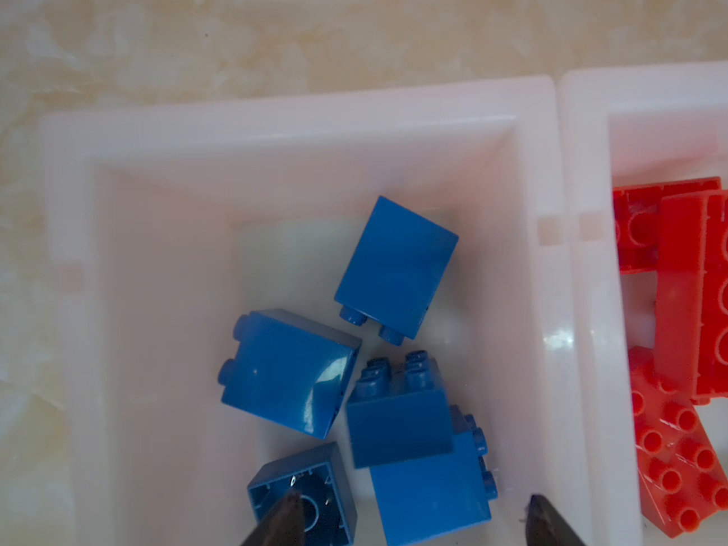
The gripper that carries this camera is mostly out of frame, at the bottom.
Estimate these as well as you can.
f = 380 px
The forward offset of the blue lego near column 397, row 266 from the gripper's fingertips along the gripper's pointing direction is 64 millimetres.
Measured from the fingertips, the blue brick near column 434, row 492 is 44 millimetres away.
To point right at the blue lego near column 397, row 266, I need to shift 5 millimetres left and 36 millimetres up.
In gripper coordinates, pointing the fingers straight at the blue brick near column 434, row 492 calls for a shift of 8 millimetres right and 31 millimetres down.
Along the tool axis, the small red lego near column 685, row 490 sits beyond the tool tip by 40 millimetres.
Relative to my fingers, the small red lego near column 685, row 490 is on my right.
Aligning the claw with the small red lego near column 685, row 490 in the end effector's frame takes 110 millimetres right and 45 millimetres down.
